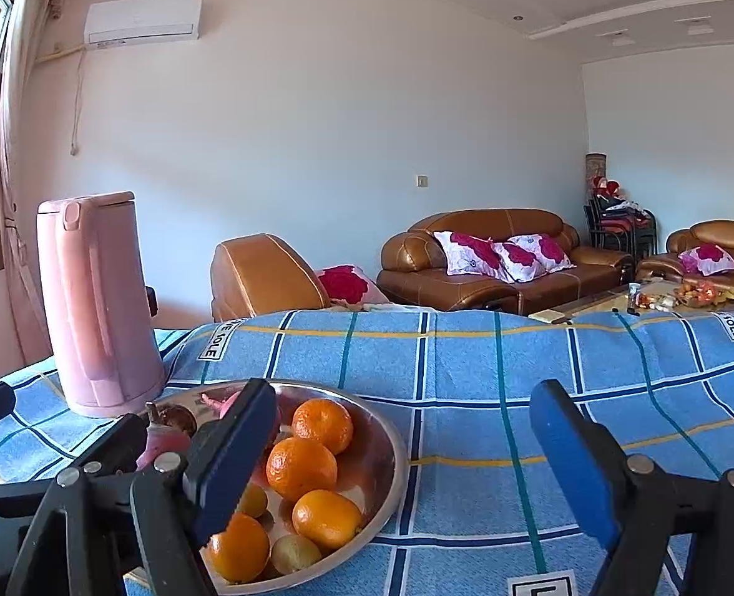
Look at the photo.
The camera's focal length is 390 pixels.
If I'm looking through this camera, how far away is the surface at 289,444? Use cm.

23.9 centimetres

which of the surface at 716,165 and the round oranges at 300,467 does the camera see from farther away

the surface at 716,165

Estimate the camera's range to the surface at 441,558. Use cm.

17.9 centimetres

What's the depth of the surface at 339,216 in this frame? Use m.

2.648 metres

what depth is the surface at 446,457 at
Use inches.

10.8 inches

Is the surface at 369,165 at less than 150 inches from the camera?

yes

